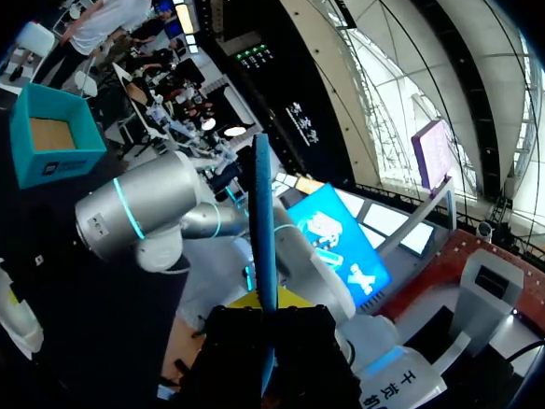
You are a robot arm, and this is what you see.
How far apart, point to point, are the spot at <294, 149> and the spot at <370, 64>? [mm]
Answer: Around 4199 millimetres, point to point.
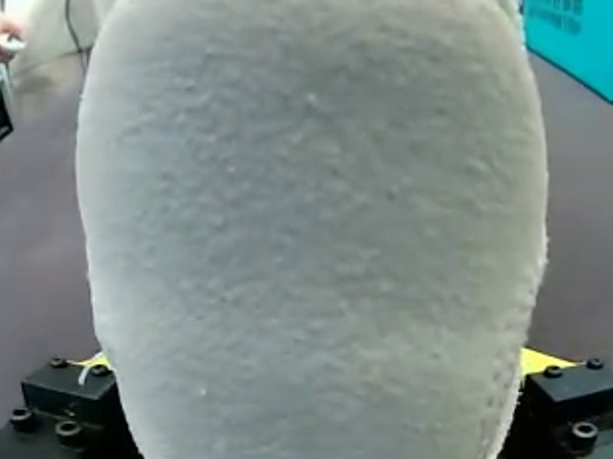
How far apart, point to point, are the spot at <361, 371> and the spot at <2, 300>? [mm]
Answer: Around 209 millimetres, point to point.
